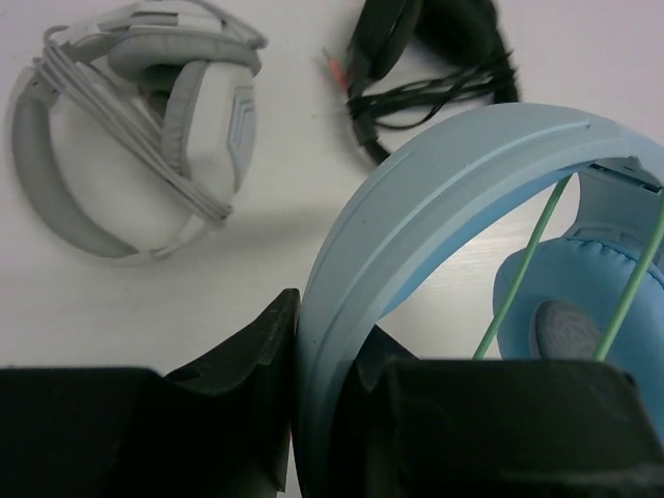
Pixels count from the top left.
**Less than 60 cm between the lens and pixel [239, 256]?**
Yes.

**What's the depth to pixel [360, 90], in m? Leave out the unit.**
0.346

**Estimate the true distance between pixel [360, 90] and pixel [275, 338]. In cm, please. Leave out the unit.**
29.8

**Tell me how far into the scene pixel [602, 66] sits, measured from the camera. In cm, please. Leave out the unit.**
41.7

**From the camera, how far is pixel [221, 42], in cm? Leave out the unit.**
29.7

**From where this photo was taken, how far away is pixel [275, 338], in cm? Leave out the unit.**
9.7

